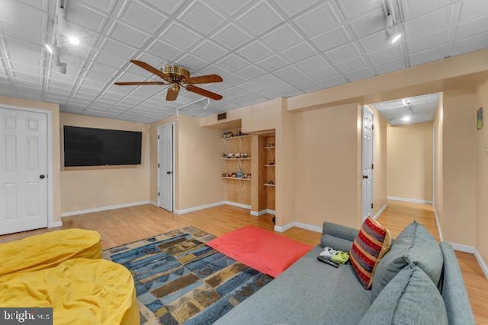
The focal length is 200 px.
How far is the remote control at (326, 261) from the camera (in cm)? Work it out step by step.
Edge pixels: (317, 256), (338, 266)
Real size across the line of sight ~ 20.9 cm
Size in the image = sqrt((338 - 317)**2 + (266 - 256)**2) = 23 px
Distance from the camera = focal length * real size / size in the image = 200 * 20.9 / 23 = 181.7 cm
